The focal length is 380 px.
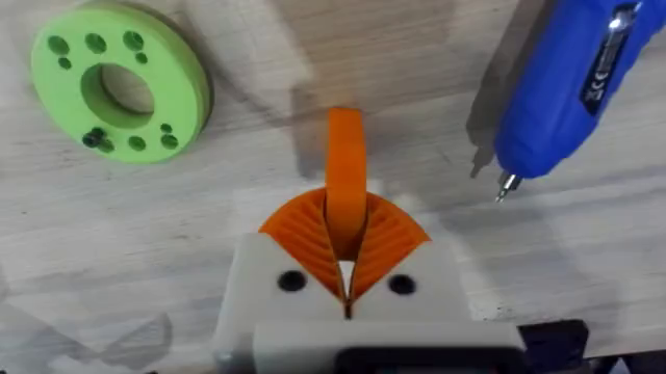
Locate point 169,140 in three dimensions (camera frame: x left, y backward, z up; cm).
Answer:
(10.0, -22.6, 2.4)

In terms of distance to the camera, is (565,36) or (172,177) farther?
(172,177)

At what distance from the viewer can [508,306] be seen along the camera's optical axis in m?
0.34

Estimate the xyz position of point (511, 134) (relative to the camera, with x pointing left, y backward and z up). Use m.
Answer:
(-0.094, -0.206, 0.025)

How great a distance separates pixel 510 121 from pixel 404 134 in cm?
6.3

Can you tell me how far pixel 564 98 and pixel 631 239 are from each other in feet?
0.60

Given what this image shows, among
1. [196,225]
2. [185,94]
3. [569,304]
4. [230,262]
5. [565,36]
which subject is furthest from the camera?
[569,304]

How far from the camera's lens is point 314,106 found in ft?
0.76

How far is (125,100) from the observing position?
22.8cm

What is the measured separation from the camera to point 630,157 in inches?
9.94

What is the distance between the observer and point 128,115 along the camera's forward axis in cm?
22.7

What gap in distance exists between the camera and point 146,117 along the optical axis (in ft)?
0.74

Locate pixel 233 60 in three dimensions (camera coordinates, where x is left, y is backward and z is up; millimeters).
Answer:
(59, -215, 68)

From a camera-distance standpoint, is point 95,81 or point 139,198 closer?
point 95,81

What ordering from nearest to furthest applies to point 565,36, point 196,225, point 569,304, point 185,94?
point 565,36 → point 185,94 → point 196,225 → point 569,304

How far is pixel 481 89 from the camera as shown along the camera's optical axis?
22.6 cm

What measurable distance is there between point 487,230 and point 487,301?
0.283 feet

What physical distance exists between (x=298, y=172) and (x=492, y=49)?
0.14 meters

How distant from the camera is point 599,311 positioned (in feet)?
1.13

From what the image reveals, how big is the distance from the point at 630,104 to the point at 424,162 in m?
0.13

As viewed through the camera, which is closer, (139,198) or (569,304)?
(139,198)

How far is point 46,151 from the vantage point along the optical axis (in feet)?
0.81

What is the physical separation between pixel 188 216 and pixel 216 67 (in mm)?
117
